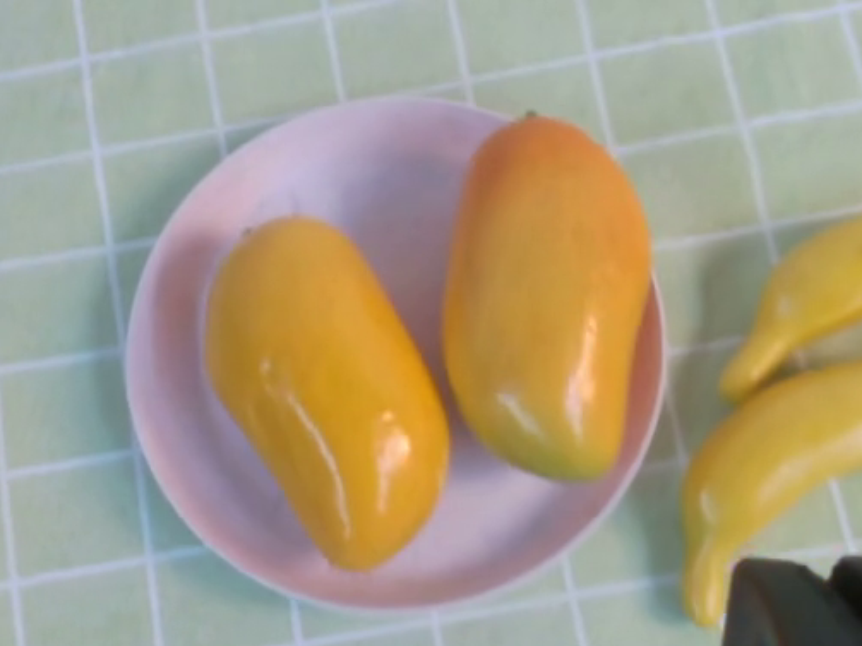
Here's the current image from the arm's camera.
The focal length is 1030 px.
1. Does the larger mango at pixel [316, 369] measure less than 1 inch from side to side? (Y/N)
N.
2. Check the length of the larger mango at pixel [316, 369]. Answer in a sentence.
Lengthwise, the larger mango at pixel [316, 369] comes in at around 4.3 inches.
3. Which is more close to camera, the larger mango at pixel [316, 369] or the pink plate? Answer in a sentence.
Of the pink plate and the larger mango at pixel [316, 369], the one nearer the lens is the larger mango.
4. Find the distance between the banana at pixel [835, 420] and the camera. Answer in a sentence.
From the viewpoint of this photo, the banana at pixel [835, 420] is 12.9 inches away.
